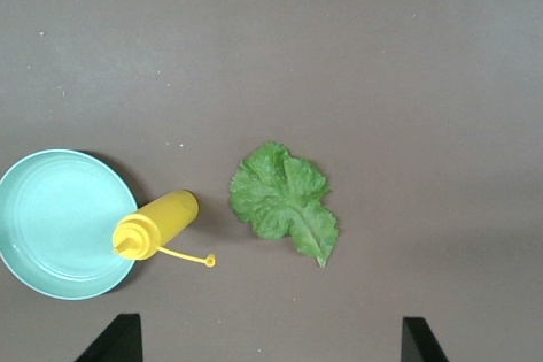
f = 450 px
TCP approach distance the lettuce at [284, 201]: 39.3 cm
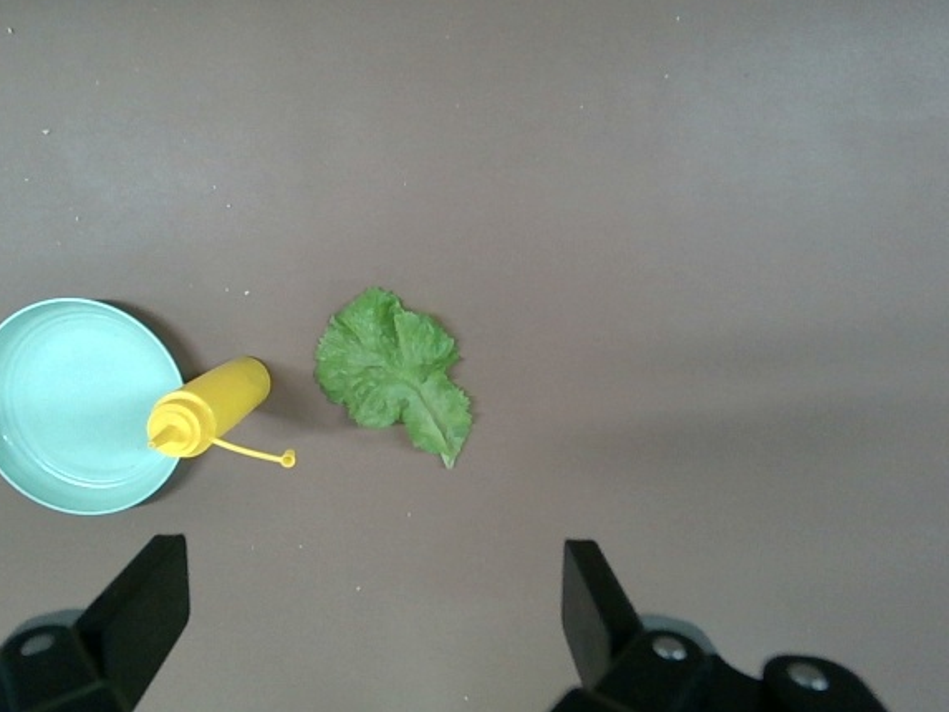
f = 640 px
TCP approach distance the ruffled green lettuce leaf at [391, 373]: 39.3 cm
